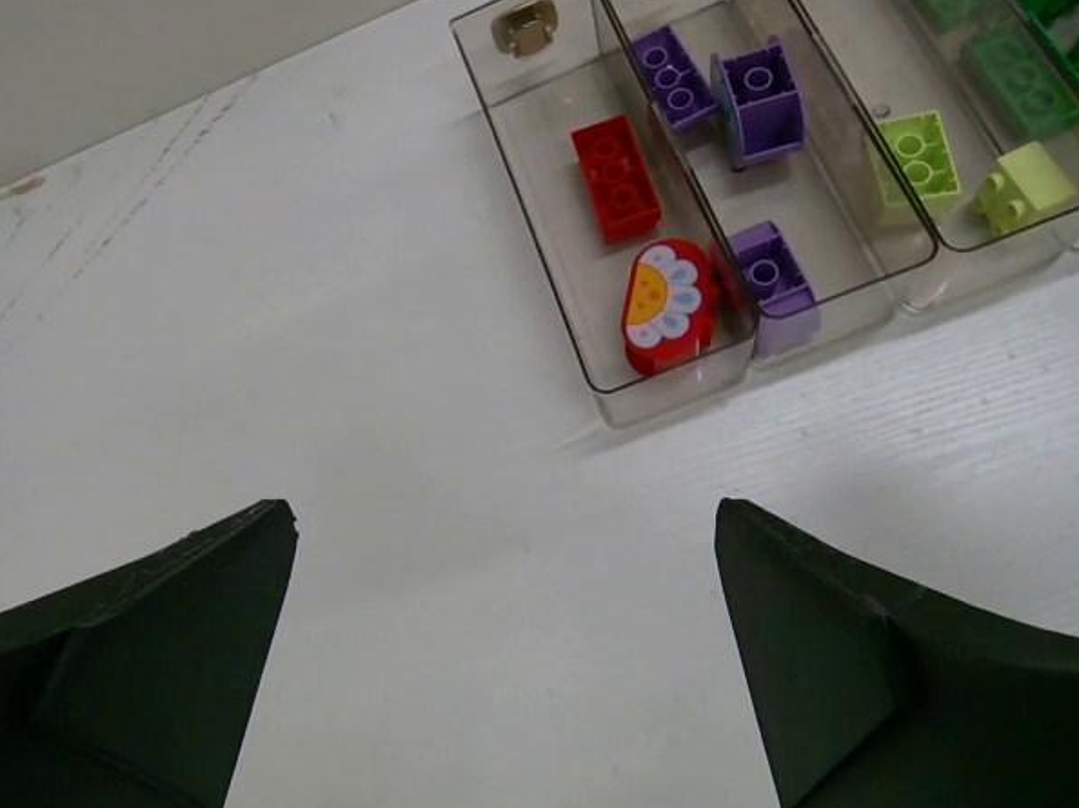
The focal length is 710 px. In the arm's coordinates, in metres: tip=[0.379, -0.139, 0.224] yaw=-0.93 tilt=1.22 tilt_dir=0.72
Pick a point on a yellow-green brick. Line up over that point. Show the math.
Yellow-green brick: pixel (1027, 186)
Where the gripper would land: (610, 603)
Gap right in the image ≈ 0.200 m
Gap up in the image ≈ 0.173 m
Image right, in the arm's axes = (cos(yaw), sin(yaw)) = (cos(-0.93), sin(-0.93)) = (0.598, -0.802)
Image up, in the arm's axes = (-sin(yaw), cos(yaw)) = (0.802, 0.598)
Move = gap right × image right + gap up × image up = 0.200 × (0.598, -0.802) + 0.173 × (0.802, 0.598) = (0.258, -0.057) m
Goal = tip + move = (0.379, -0.139) + (0.258, -0.057) = (0.637, -0.196) m
Distance to move = √(0.258² + (-0.057)²) = 0.264 m
Lined up to begin with (within 0.02 m)? 0.264 ≥ 0.02, so no
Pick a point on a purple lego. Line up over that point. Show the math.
Purple lego: pixel (689, 100)
Where the gripper would land: (610, 603)
Gap right in the image ≈ 0.058 m
Gap up in the image ≈ 0.260 m
Image right, in the arm's axes = (cos(yaw), sin(yaw)) = (cos(-0.93), sin(-0.93)) = (0.598, -0.802)
Image up, in the arm's axes = (-sin(yaw), cos(yaw)) = (0.802, 0.598)
Move = gap right × image right + gap up × image up = 0.058 × (0.598, -0.802) + 0.260 × (0.802, 0.598) = (0.243, 0.109) m
Goal = tip + move = (0.379, -0.139) + (0.243, 0.109) = (0.622, -0.030) m
Distance to move = √(0.243² + 0.109²) = 0.266 m
Lined up to begin with (within 0.02 m)? 0.266 ≥ 0.02, so no
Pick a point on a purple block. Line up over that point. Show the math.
Purple block: pixel (789, 316)
Where the gripper would land: (610, 603)
Gap right in the image ≈ 0.088 m
Gap up in the image ≈ 0.109 m
Image right, in the arm's axes = (cos(yaw), sin(yaw)) = (cos(-0.93), sin(-0.93)) = (0.598, -0.802)
Image up, in the arm's axes = (-sin(yaw), cos(yaw)) = (0.802, 0.598)
Move = gap right × image right + gap up × image up = 0.088 × (0.598, -0.802) + 0.109 × (0.802, 0.598) = (0.140, -0.005) m
Goal = tip + move = (0.379, -0.139) + (0.140, -0.005) = (0.519, -0.144) m
Distance to move = √(0.140² + (-0.005)²) = 0.140 m
Lined up to begin with (within 0.02 m)? 0.140 ≥ 0.02, so no
